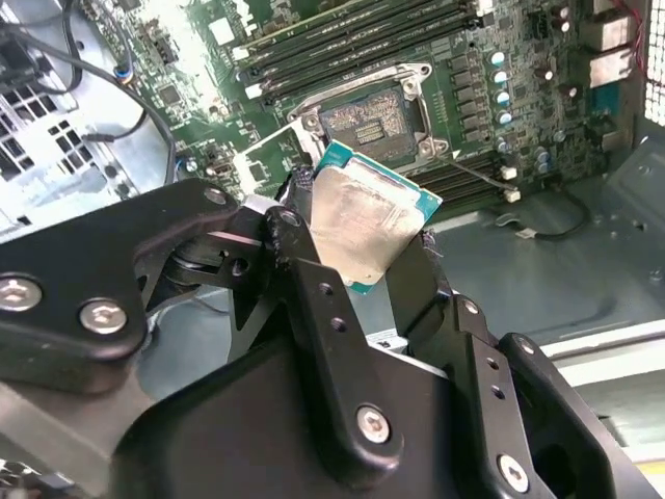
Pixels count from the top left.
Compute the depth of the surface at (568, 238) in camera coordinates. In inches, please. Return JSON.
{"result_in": 10.8}
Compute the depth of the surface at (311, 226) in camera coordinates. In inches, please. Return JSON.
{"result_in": 5.8}
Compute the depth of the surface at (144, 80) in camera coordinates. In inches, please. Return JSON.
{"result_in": 10.9}
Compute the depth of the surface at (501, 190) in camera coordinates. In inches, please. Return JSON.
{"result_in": 12.2}
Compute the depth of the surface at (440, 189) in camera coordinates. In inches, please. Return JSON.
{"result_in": 12.6}
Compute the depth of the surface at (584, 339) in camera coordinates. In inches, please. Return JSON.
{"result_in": 8.1}
